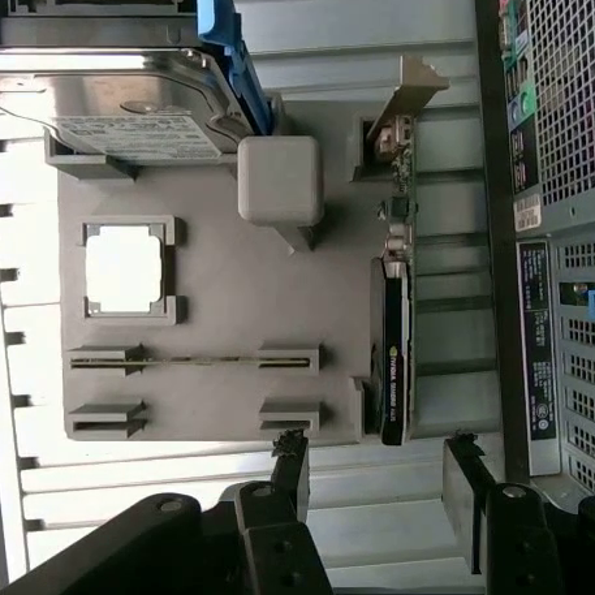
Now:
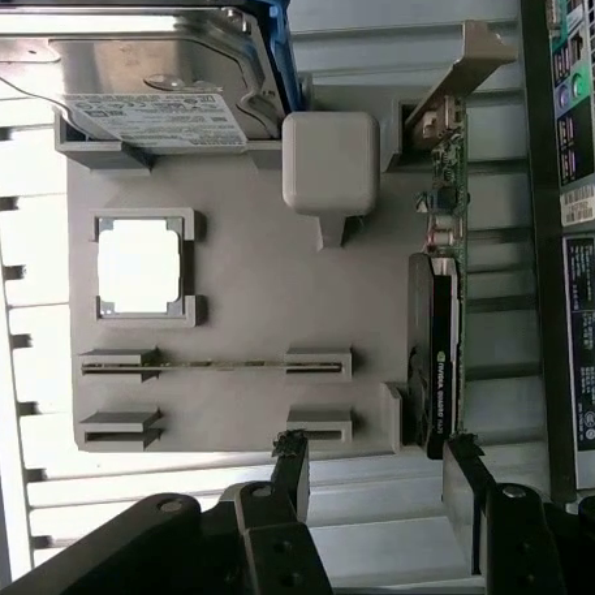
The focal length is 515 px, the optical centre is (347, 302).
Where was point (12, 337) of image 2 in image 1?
[7, 335]
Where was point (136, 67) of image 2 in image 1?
[112, 95]
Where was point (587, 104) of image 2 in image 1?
[532, 121]
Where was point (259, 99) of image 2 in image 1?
[227, 119]
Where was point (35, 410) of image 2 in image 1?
[28, 403]
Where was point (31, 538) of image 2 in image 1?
[25, 521]
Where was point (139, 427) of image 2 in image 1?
[124, 417]
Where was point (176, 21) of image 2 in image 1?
[145, 60]
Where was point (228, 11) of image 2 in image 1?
[188, 51]
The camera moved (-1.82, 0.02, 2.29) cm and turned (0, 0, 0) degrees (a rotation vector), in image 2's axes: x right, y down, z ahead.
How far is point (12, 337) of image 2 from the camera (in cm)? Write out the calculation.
In image 1: (7, 335)
Lens distortion: small
With the camera's turn undone = (7, 335) rotated by (0, 0, 0) degrees = (7, 335)
Disparity in x = 7 - 12 = -5 px, too small to triangulate
Estimated depth ~ 29.7 cm
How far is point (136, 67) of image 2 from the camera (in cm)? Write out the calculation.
In image 1: (112, 95)
Lens distortion: small
With the camera's turn undone = (112, 95) rotated by (0, 0, 0) degrees = (112, 95)
Disparity in y = 95 - 67 = 28 px
Pixels from centre = 95 - 302 = -207 px
Depth = (focal length * move down - pixels from centre * move ahead) / disparity = (515 * 0.02 - (-207) * 2.29) / 28 = (10.3 - (-474.03)) / 28 = 484.33 / 28 = 17.3 cm
